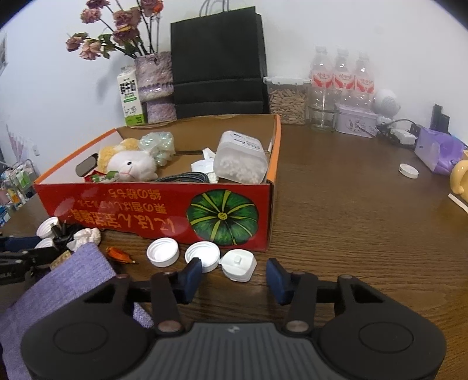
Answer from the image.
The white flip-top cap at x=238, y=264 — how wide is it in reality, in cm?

2.9

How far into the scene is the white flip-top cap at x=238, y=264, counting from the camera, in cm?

17.2

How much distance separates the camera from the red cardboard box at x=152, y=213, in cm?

18.5

